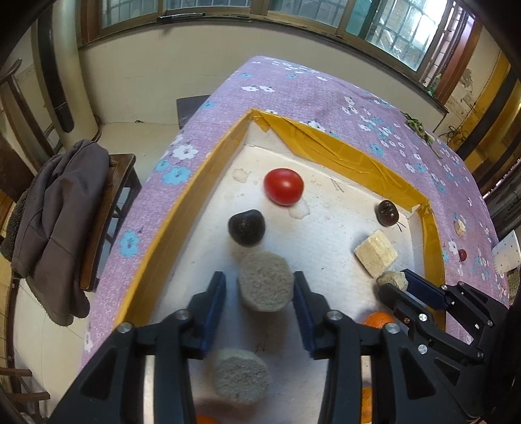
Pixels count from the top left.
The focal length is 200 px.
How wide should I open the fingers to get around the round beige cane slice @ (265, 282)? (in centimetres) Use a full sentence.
Measured across, the round beige cane slice @ (265, 282) comes to 2.9 centimetres.
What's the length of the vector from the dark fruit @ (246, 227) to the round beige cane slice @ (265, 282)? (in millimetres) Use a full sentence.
The round beige cane slice @ (265, 282) lies at a distance from the dark fruit @ (246, 227) of about 42 millimetres.
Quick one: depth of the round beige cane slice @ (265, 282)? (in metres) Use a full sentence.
The z-distance from the camera to the round beige cane slice @ (265, 282) is 0.101 metres.
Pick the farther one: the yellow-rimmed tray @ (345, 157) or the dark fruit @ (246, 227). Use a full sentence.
Between the yellow-rimmed tray @ (345, 157) and the dark fruit @ (246, 227), the object deeper in the scene is the yellow-rimmed tray.
